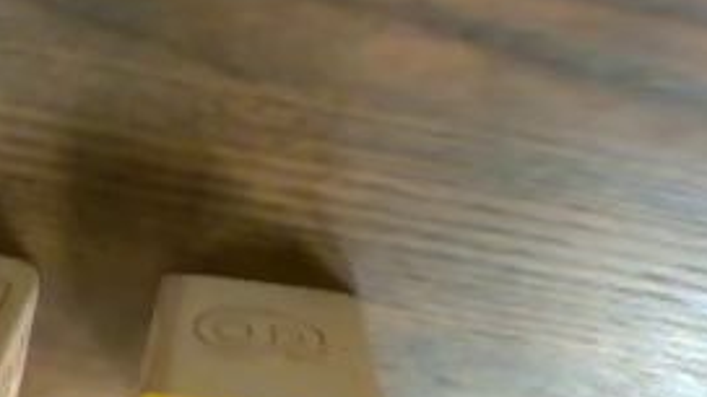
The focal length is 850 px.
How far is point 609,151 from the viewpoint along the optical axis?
0.410ft

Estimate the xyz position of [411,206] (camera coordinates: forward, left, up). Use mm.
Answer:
(125, -8, -1)

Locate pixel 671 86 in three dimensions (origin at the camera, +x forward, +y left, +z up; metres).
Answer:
(0.122, -0.041, 0.015)

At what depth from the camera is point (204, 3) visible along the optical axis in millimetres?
110

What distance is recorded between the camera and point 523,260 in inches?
5.14

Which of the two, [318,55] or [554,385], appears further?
[554,385]

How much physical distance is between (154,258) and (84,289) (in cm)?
1.3

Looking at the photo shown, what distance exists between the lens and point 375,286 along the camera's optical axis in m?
0.130

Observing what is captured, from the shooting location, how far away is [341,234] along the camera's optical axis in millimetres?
126

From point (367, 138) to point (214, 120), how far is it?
21 millimetres

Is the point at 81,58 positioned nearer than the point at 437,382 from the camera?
Yes

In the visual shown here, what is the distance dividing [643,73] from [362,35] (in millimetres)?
37

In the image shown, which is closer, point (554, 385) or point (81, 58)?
point (81, 58)

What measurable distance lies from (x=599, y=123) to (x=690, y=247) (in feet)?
0.081

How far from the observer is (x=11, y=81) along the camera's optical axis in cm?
11.1

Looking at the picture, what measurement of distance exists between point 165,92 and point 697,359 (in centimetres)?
9.1

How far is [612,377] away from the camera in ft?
0.462

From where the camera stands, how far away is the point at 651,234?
13.1 cm

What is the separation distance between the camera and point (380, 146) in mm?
121

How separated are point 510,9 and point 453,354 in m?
0.053

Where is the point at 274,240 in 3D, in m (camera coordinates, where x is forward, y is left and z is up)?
(0.125, 0.012, -0.006)
